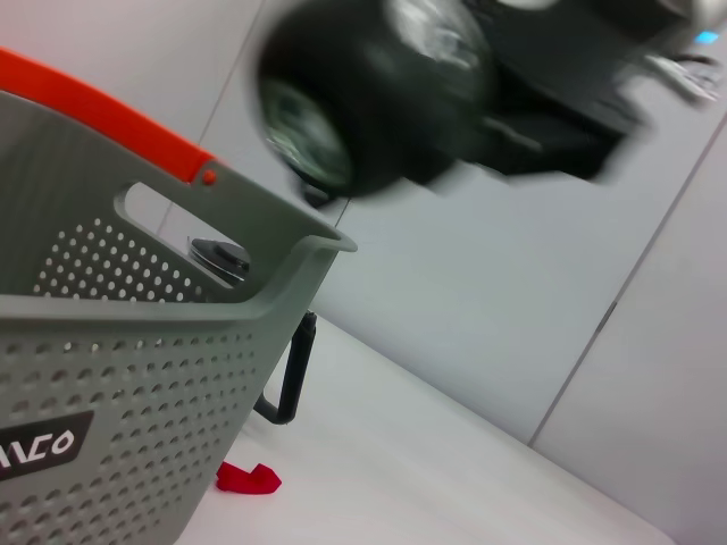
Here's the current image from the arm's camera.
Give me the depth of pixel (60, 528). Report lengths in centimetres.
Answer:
I'd say 26.2 centimetres.
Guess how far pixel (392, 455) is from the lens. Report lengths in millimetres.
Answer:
Maybe 648 millimetres.
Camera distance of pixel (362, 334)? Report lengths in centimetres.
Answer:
97.7 centimetres or so.
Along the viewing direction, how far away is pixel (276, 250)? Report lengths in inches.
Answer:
Close to 15.5 inches.
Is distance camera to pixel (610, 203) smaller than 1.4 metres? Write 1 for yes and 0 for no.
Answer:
1
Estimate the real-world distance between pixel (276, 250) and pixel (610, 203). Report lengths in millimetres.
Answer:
My estimate is 592 millimetres.
